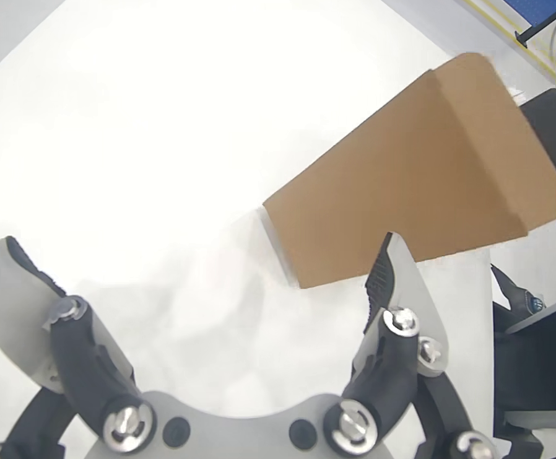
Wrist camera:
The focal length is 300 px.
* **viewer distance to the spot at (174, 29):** 0.293 metres.
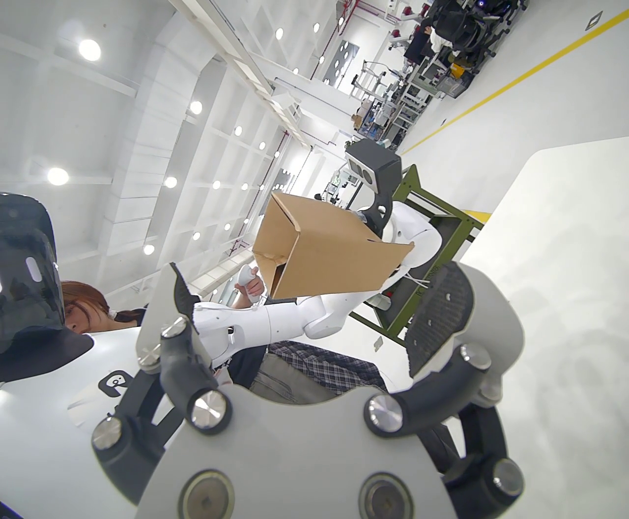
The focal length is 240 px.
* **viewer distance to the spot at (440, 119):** 3.543 metres.
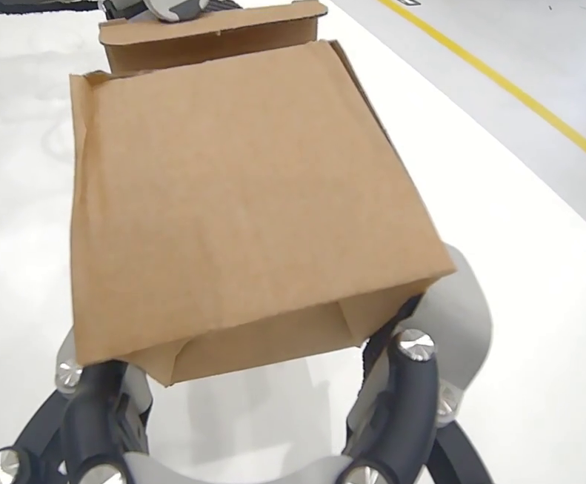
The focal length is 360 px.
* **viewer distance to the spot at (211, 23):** 0.124 metres.
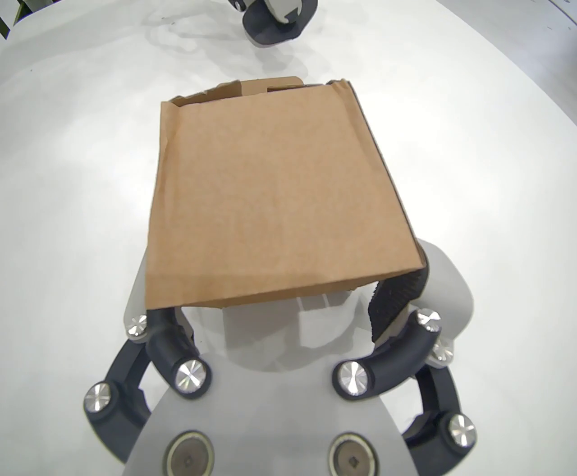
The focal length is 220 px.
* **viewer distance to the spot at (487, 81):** 0.197 metres.
